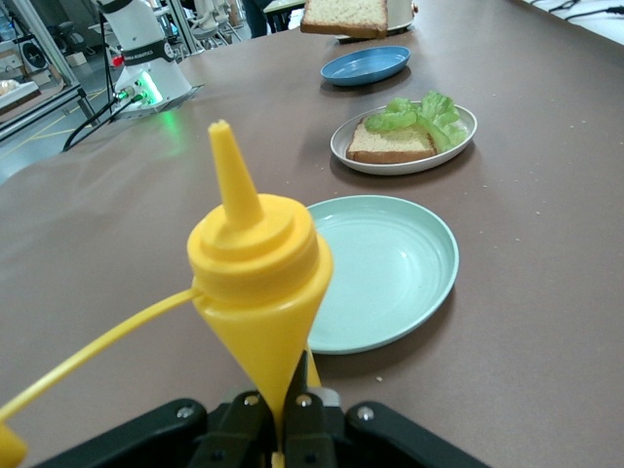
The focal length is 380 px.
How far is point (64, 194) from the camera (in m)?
0.683
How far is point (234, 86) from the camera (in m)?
1.012
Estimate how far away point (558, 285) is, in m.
0.299
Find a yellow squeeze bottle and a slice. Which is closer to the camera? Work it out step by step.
Yellow squeeze bottle: at (258, 255), depth ~ 9.6 cm
Slice: at (402, 145), depth ~ 49.0 cm
Compare the depths: 9.6 < 49.0
Closer to the camera: yellow squeeze bottle
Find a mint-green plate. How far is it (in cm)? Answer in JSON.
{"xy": [395, 253], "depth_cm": 36.1}
